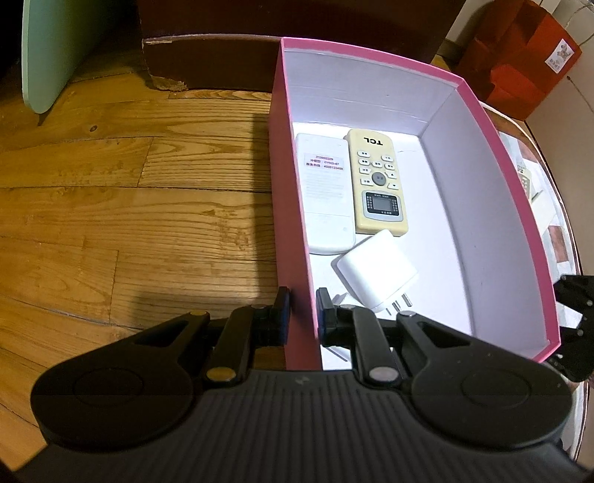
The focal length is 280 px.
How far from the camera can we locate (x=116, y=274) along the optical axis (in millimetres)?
208

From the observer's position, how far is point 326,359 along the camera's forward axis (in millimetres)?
200

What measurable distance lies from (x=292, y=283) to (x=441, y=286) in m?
0.178

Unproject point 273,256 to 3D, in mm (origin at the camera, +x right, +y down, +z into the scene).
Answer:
(-23, 22, 241)

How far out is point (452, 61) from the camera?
48.0 centimetres

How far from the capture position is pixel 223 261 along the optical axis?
232 mm

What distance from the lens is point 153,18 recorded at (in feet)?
0.658

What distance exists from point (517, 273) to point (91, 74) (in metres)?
0.608

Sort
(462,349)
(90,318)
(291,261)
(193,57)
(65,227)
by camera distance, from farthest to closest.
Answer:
(193,57)
(65,227)
(90,318)
(291,261)
(462,349)

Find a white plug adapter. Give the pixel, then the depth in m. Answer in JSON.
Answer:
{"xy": [375, 275], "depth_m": 0.213}

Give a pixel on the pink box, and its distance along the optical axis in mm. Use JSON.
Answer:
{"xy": [512, 208], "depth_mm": 195}

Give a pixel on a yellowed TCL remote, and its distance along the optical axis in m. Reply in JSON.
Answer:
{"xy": [379, 182], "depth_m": 0.263}

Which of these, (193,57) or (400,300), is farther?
(193,57)

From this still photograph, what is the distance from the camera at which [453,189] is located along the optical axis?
10.84 inches

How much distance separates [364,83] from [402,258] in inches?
6.84

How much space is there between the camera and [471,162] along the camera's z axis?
243 mm

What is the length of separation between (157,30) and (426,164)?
355mm

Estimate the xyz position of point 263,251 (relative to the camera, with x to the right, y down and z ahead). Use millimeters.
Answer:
(-32, 18, 242)

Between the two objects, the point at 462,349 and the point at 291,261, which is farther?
the point at 291,261

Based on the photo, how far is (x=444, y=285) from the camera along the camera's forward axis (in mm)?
251
